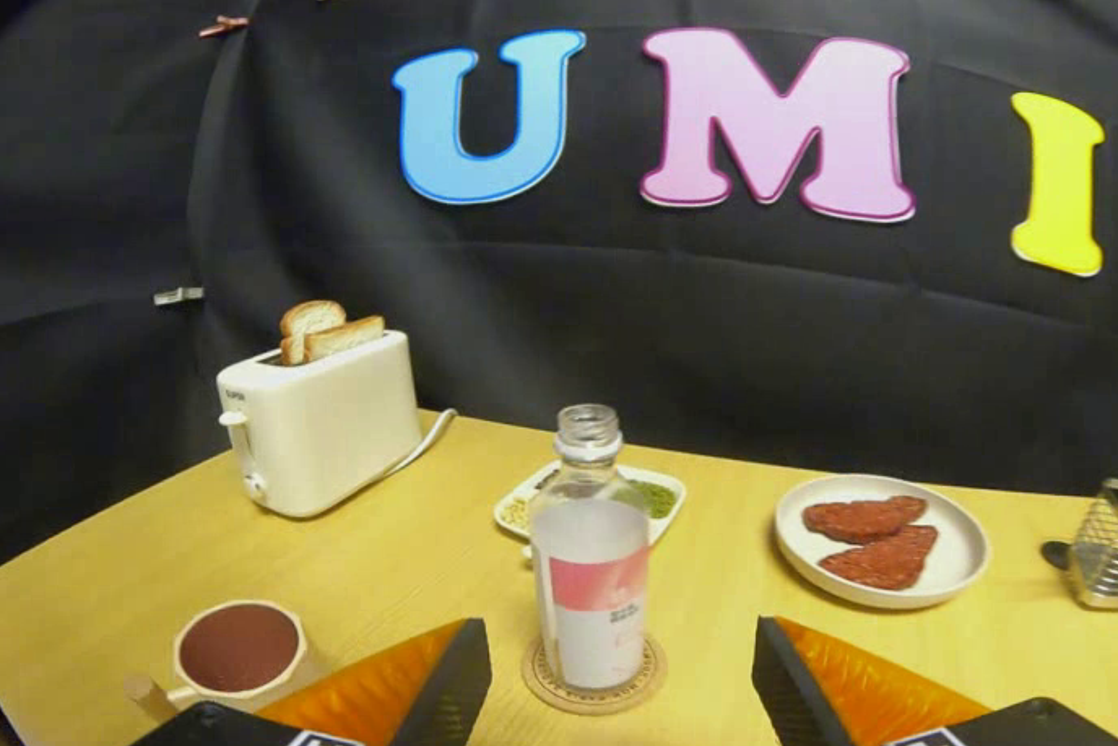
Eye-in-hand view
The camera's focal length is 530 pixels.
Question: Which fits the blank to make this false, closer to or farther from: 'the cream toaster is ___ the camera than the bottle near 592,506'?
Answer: Closer to.

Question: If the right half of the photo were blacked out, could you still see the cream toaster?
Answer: Yes.

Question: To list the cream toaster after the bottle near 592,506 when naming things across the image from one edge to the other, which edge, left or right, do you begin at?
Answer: Right.

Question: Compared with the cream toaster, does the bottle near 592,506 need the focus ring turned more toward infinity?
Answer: No.

